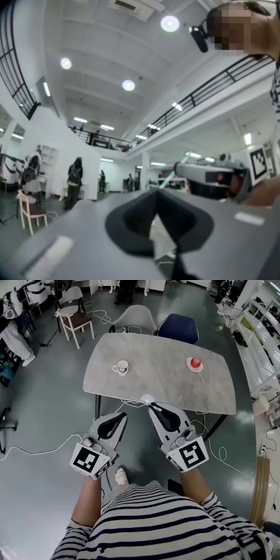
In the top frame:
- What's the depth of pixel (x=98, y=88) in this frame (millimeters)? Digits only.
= 5222
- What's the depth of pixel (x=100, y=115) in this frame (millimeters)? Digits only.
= 7607
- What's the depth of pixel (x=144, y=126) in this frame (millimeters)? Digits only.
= 8068
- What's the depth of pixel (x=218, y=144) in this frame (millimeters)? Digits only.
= 3175
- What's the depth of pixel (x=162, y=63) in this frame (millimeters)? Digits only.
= 3475
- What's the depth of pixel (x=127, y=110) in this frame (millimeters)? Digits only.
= 6826
